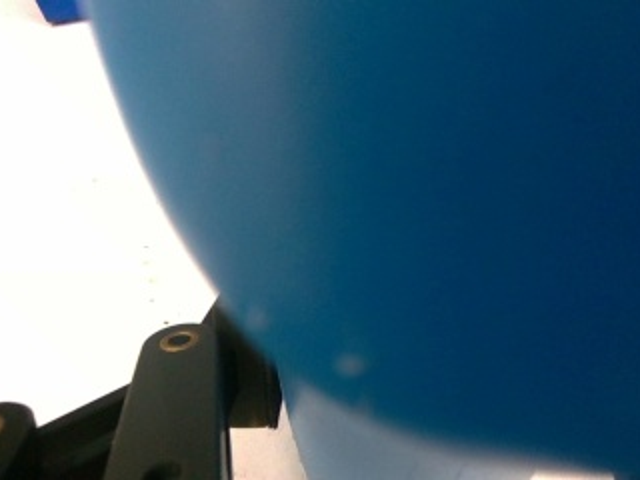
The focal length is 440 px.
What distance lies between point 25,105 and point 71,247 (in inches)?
5.03

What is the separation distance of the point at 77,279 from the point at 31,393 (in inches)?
1.93

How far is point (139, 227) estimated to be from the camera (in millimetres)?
212

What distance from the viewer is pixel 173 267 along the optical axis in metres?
0.196

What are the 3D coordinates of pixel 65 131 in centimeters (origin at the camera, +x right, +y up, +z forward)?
(-14.5, 6.2, 25.9)

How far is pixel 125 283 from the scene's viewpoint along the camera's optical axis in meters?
0.193

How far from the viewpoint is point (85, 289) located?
192mm

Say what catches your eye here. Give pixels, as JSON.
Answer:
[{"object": "bottle", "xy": [493, 223]}]

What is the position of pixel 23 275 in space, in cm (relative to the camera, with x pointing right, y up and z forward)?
(-12.8, -1.5, 19.8)

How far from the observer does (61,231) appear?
213 millimetres

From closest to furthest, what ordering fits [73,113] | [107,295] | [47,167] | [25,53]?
[107,295]
[47,167]
[73,113]
[25,53]

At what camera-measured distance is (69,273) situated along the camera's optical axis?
0.197m

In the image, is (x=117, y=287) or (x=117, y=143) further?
(x=117, y=143)

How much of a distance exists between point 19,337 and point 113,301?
0.117 ft

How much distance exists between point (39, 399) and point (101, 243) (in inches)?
2.78

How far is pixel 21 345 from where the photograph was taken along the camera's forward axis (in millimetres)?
177

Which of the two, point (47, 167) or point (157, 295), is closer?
point (157, 295)

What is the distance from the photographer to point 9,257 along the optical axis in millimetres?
205
